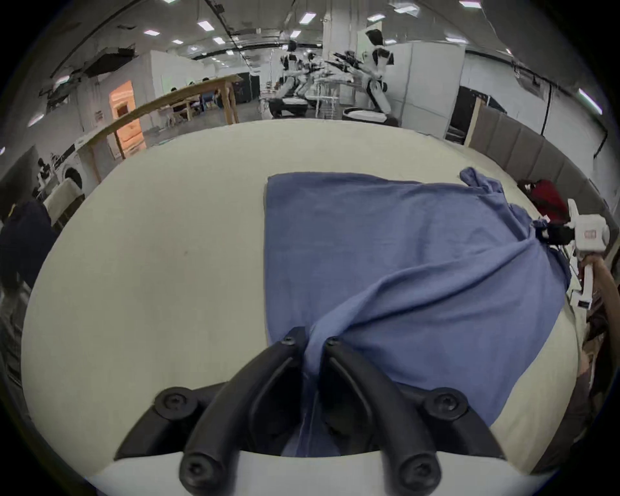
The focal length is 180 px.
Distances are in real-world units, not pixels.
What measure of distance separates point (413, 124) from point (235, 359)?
347.3cm

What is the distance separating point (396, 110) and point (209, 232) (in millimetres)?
3712

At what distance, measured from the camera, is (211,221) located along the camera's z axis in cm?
19.6

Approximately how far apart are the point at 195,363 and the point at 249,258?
0.332 ft

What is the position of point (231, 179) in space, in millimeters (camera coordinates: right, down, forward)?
(-127, -111, 264)

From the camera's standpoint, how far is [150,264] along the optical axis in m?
0.151

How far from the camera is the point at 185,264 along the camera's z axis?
15.4 cm

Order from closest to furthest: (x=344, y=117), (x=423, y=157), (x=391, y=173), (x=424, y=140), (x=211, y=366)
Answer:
(x=211, y=366), (x=391, y=173), (x=423, y=157), (x=424, y=140), (x=344, y=117)

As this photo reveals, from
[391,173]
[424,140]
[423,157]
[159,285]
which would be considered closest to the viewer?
[159,285]

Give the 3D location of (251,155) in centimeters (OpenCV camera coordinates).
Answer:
(-12.3, -19.4, 33.7)

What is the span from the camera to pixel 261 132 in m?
0.481

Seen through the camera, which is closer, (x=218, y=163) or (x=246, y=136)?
(x=218, y=163)

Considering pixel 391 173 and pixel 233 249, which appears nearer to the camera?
pixel 233 249

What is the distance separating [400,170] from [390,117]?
2262mm

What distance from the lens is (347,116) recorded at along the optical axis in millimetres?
1880

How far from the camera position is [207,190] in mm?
244

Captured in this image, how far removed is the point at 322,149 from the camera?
359mm

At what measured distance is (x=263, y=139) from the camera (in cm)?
42.0

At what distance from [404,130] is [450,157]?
1.035ft

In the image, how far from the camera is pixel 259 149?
357 mm

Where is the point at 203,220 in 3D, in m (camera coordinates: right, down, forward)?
(-0.129, -0.034, 0.197)

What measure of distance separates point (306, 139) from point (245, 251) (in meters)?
0.372

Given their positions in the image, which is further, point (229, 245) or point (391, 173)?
point (391, 173)
